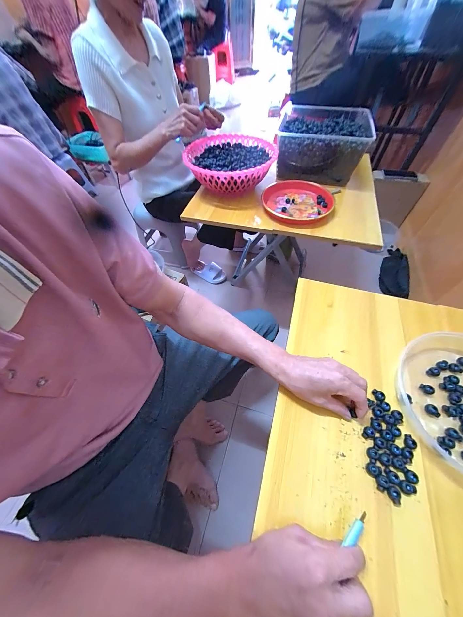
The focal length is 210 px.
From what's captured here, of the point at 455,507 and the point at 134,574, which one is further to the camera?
the point at 455,507

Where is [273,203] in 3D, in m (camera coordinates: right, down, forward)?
(0.136, -0.339, 0.683)

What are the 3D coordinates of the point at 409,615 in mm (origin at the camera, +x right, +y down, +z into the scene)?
(196, 337, 233)

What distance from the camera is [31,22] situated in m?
1.41

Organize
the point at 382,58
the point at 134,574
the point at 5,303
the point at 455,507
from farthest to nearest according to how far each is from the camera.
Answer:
1. the point at 382,58
2. the point at 455,507
3. the point at 134,574
4. the point at 5,303

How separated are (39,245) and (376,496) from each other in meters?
0.50

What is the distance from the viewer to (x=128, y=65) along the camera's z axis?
625mm

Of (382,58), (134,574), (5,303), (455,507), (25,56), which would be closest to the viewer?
(5,303)

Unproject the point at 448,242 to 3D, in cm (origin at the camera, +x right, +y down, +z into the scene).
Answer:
(114.2, -34.7, 111.6)

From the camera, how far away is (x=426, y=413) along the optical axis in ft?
1.11

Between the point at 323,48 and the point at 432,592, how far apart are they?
193.5 centimetres

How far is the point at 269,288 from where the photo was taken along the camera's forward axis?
120.7 cm

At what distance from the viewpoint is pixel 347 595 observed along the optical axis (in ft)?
0.68

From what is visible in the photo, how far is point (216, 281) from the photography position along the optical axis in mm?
1152

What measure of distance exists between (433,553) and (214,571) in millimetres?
270

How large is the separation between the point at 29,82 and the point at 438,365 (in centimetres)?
236.3

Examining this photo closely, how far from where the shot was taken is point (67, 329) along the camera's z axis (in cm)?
23.2

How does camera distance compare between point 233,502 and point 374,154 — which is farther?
point 374,154

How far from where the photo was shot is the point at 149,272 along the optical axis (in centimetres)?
30.3

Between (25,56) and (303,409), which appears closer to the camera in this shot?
(303,409)

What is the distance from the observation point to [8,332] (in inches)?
6.53

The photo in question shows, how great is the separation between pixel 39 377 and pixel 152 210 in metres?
0.95

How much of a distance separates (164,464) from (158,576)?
0.22 meters
